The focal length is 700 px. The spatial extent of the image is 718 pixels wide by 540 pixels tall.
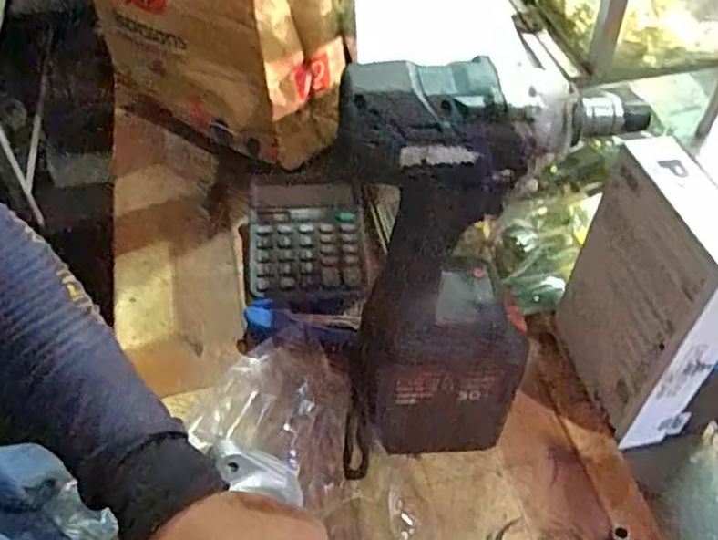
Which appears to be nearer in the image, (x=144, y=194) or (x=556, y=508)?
(x=556, y=508)

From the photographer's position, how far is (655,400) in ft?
1.730

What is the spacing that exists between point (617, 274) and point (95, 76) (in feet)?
7.177

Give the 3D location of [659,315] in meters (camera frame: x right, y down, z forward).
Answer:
(0.217, 0.033, 0.507)

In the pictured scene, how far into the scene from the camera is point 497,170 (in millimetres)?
372

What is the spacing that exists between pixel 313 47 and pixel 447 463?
45.3cm

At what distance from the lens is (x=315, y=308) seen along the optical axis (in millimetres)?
670

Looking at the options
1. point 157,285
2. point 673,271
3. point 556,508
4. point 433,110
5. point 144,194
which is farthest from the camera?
point 144,194

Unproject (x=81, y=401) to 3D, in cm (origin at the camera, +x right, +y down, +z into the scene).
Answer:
(-14.7, 7.0, 37.1)

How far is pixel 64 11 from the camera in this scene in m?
2.297

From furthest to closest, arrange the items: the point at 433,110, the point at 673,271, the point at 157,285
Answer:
the point at 157,285
the point at 673,271
the point at 433,110

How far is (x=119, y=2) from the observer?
79.9 centimetres

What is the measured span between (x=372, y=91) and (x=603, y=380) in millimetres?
363

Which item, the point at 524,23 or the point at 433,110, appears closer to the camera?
the point at 433,110

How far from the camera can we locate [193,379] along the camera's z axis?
62.0 centimetres

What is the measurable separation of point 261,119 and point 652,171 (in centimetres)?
43.7

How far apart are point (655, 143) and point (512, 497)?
29.4cm

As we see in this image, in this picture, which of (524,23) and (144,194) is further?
(144,194)

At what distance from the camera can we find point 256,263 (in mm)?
707

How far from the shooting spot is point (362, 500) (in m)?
0.552

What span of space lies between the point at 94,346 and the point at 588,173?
39.0cm

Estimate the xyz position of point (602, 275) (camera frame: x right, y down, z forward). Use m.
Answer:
(0.202, 0.004, 0.581)

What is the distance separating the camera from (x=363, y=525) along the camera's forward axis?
0.536 metres
